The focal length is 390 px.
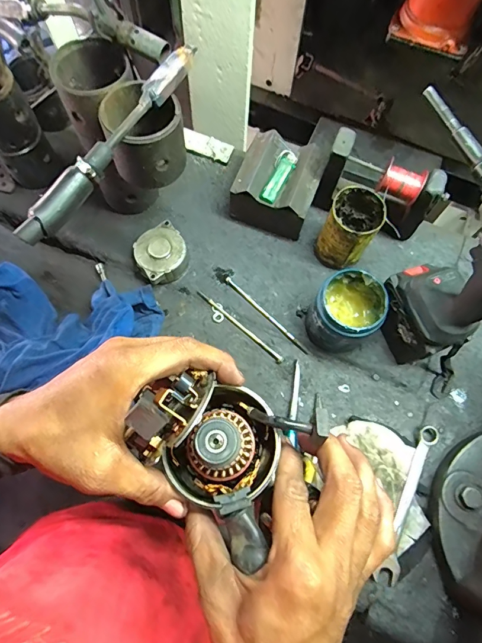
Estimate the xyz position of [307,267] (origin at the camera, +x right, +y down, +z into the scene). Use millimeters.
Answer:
(107, -88, 630)

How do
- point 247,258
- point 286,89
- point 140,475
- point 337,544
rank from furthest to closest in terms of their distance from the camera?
point 286,89, point 247,258, point 140,475, point 337,544

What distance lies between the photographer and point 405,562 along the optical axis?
0.49 m

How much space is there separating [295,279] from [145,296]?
0.24 metres

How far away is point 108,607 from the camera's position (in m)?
0.31

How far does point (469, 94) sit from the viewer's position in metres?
2.20

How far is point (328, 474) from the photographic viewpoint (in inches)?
9.33

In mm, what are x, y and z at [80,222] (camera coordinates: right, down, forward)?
(-266, -163, 642)

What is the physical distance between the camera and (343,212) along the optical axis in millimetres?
596

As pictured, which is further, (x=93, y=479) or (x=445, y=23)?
(x=445, y=23)

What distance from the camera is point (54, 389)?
0.805ft

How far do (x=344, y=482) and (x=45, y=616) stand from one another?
234 millimetres

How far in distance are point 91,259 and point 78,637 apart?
504mm

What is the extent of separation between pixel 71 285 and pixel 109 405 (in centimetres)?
45.5

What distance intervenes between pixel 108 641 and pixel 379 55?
2522mm

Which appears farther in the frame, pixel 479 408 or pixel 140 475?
pixel 479 408

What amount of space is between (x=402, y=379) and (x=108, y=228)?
0.53 meters

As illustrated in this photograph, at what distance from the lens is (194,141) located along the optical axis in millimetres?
681

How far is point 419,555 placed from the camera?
0.49 metres

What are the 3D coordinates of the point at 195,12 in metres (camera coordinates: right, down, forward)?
(-0.075, -0.513, 0.644)

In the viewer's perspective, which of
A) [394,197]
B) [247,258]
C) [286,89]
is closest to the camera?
[394,197]

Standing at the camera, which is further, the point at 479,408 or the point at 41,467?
the point at 479,408

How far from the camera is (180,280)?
61.3 centimetres
